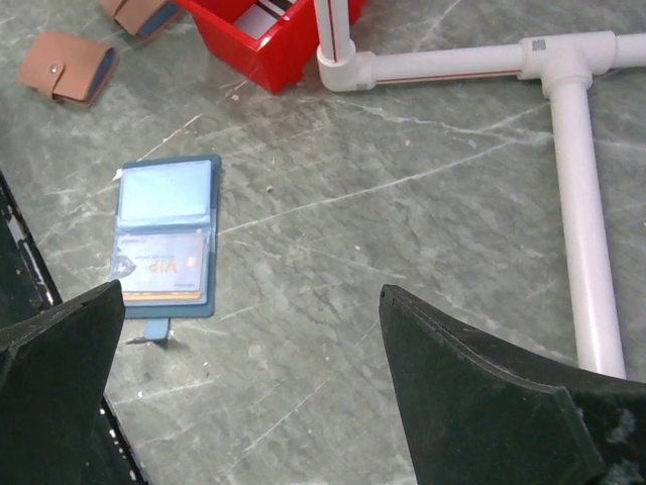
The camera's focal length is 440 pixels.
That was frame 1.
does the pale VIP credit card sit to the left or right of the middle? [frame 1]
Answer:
left
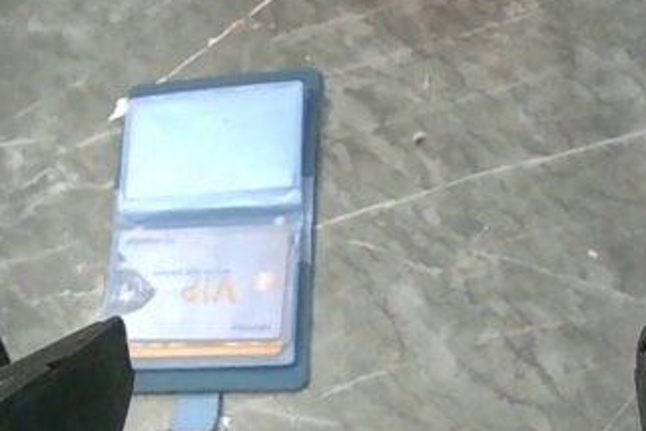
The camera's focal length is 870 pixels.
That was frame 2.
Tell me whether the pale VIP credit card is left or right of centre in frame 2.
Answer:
left
